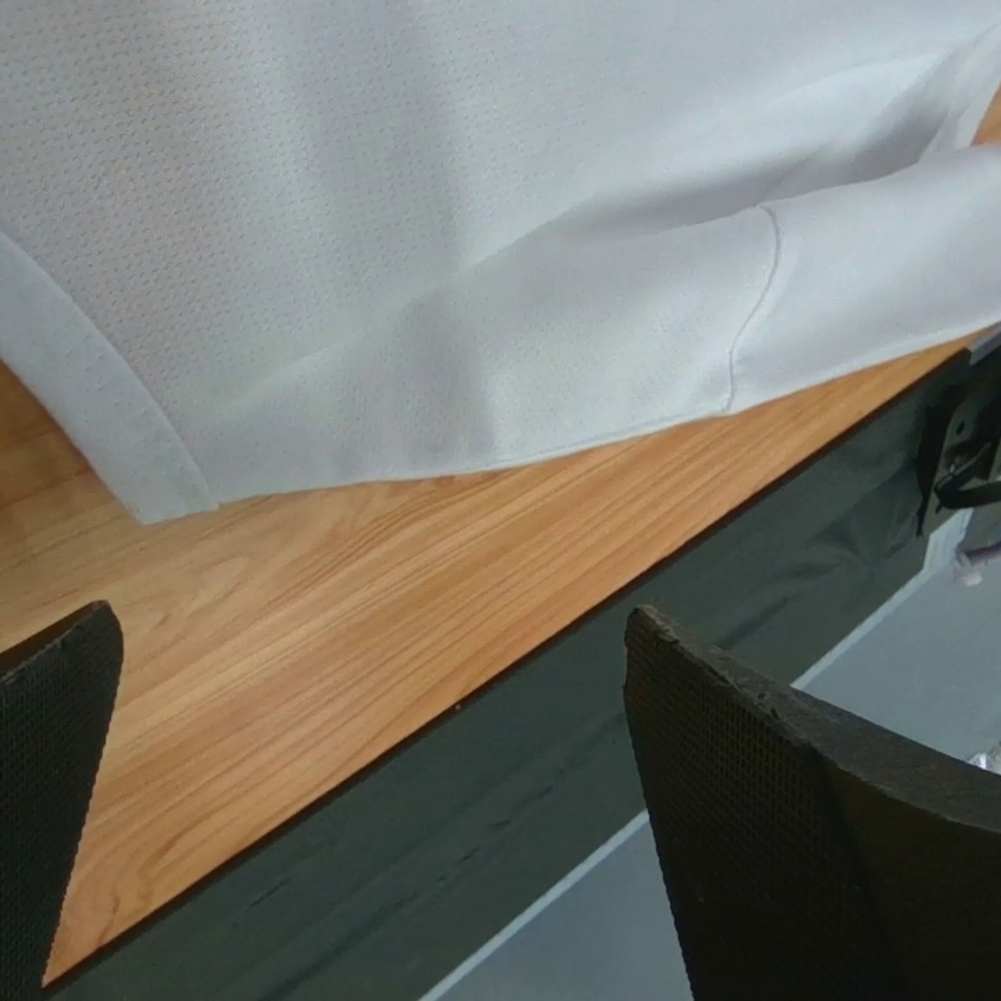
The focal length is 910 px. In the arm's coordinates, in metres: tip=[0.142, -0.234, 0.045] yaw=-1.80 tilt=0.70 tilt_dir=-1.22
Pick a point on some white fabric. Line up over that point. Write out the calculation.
White fabric: at (345, 241)
Spot straight below the gripper: (242, 513)
Gap right in the image ≈ 0.024 m
Gap up in the image ≈ 0.051 m
Image right, in the arm's axes = (cos(yaw), sin(yaw)) = (cos(-1.80), sin(-1.80)) = (-0.227, -0.974)
Image up, in the arm's axes = (-sin(yaw), cos(yaw)) = (0.974, -0.227)
Move = gap right * image right + gap up * image up = 0.024 * (-0.227, -0.974) + 0.051 * (0.974, -0.227) = (0.044, -0.035) m
Goal = tip + move = (0.142, -0.234) + (0.044, -0.035) = (0.186, -0.269) m
Distance to move = sqrt(0.044^2 + (-0.035)^2) = 0.056 m
Lined up to begin with (within 0.02 m)? 0.056 >= 0.02, so no
